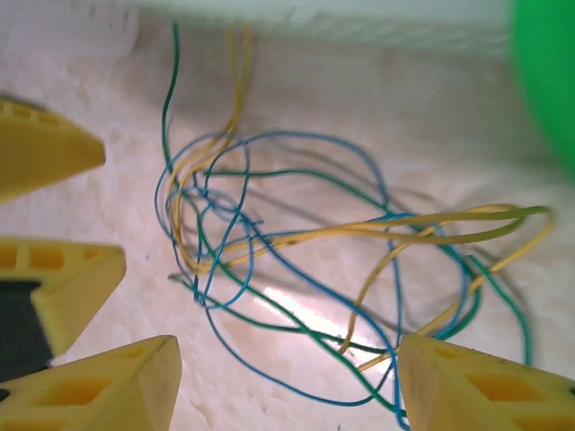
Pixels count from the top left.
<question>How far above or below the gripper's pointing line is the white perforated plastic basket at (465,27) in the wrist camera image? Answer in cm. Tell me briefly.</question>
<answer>Estimate: 8.2 cm up.</answer>
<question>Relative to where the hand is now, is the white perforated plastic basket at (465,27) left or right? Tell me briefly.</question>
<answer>Easy: right.</answer>
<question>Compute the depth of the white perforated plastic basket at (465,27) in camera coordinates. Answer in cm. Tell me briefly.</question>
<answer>Its depth is about 15.4 cm.</answer>
